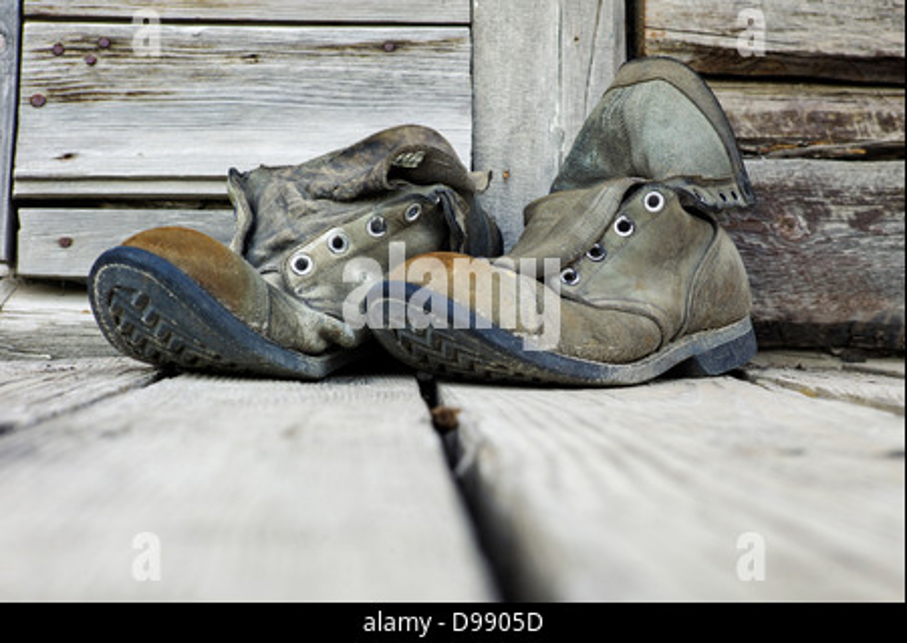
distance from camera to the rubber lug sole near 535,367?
66.0 centimeters.
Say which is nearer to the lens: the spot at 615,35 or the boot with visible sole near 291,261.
The boot with visible sole near 291,261.
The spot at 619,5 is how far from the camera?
98.2 centimeters.
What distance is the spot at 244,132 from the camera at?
98.0 centimeters.
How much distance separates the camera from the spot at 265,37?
98.3 centimeters.
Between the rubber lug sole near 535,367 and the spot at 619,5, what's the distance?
47.5 centimeters.
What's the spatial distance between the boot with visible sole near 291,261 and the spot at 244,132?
28.1 centimeters.
